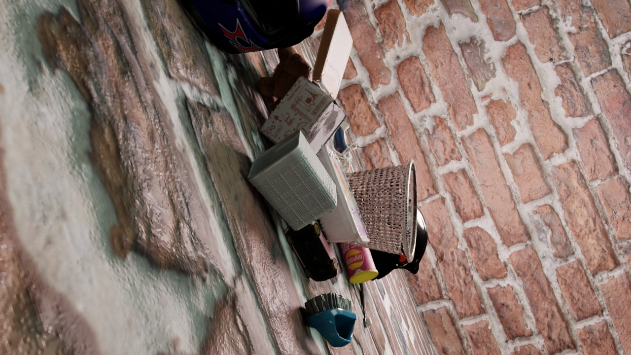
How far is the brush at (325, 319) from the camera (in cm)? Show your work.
Edges: (301, 315), (356, 315)
True span across the view: about 8.2 cm
Apparent span = 356 - 301 = 55 px
Focal length: about 450 px
Distance from the camera = focal length * true span / apparent span = 450 * 8.2 / 55 = 67.1 cm
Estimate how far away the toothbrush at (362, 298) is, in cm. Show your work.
Edges: (362, 283), (368, 327)
True span across the view: about 11.1 cm
Apparent span = sqrt((368 - 362)^2 + (327 - 283)^2) = 44 px
Distance from the camera = focal length * true span / apparent span = 450 * 11.1 / 44 = 113.5 cm
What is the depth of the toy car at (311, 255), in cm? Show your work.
Edges: (289, 226), (319, 281)
True span across the view: about 10.1 cm
Apparent span = sqrt((319 - 289)^2 + (281 - 226)^2) = 63 px
Distance from the camera = focal length * true span / apparent span = 450 * 10.1 / 63 = 72.1 cm
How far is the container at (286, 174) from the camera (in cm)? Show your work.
Edges: (269, 148), (316, 220)
True span across the view: about 12.7 cm
Apparent span = sqrt((316 - 269)^2 + (220 - 148)^2) = 86 px
Distance from the camera = focal length * true span / apparent span = 450 * 12.7 / 86 = 66.5 cm
